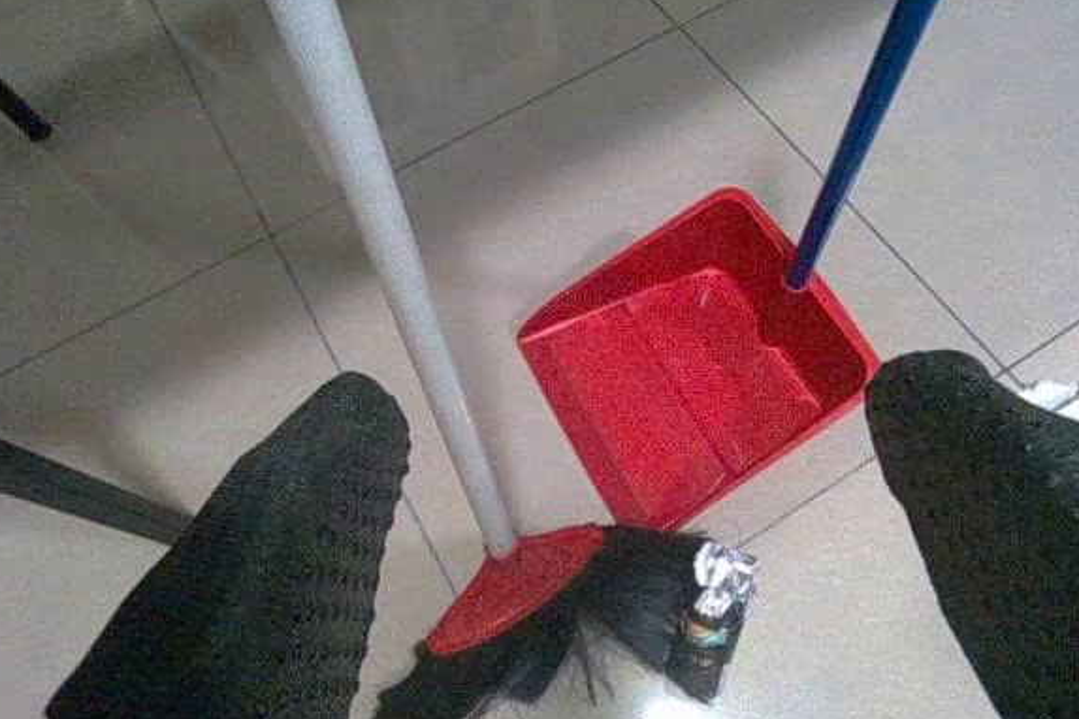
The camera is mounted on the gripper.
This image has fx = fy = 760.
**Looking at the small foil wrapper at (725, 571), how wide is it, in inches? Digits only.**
2.1

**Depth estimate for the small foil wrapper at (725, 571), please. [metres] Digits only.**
0.658

